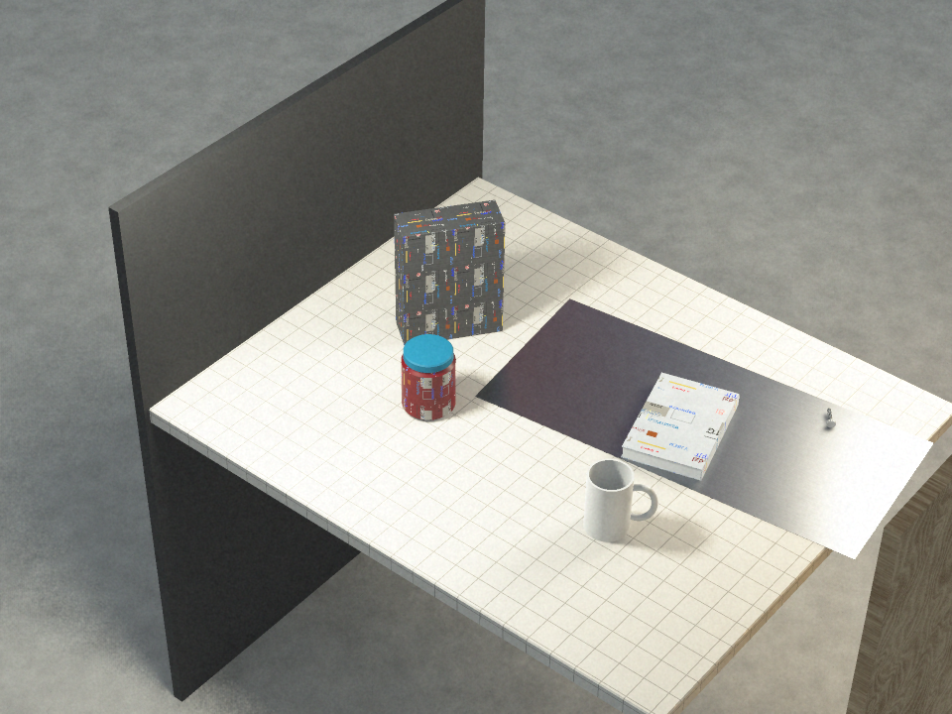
The distance from the camera to the book at pixel [680, 426] is 2.97 metres.
The spot at [676, 378] lies at roughly 3.05 metres from the camera.
Straight-line distance, the box at pixel [449, 271] to the jar at pixel [428, 377]: 0.20 metres.
Measured from the camera, the spot at [87, 227] is 4.50 metres away.
